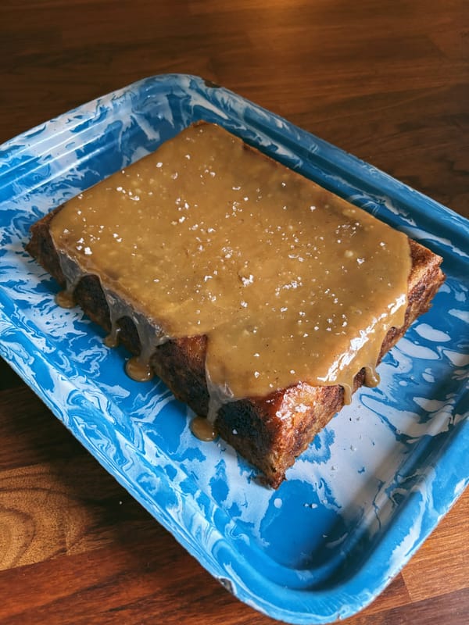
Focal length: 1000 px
- Confirm or deny: the caramel apple snacking cake at pixel 237,287 is wider than 40 centimeters. True or false?
- false
- Please tell me the depth of the caramel apple snacking cake at pixel 237,287 as seen from the camera.
- The z-distance from the camera to the caramel apple snacking cake at pixel 237,287 is 52.7 centimeters.
